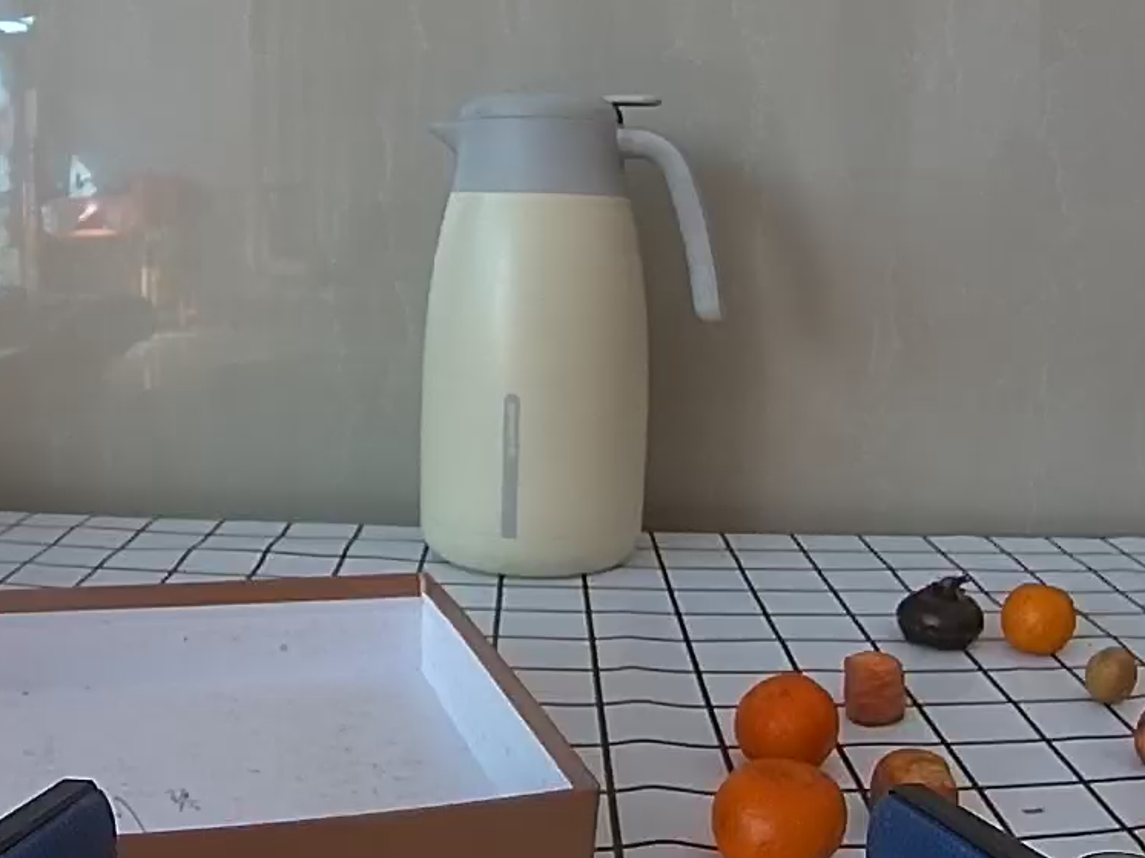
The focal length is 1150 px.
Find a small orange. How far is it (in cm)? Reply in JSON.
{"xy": [772, 815], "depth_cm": 33.9}
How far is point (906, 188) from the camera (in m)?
0.737
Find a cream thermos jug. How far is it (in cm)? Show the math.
Location: (534, 393)
Endpoints: (561, 572), (581, 99)
Span in the image = sqrt((581 - 561)^2 + (572 - 99)^2) = 473 px
Physical span: about 26.9 cm
Distance from the camera = focal length * physical span / span in the image = 1150 * 26.9 / 473 = 65.4 cm
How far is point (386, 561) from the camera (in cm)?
68.9
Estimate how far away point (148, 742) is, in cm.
43.1
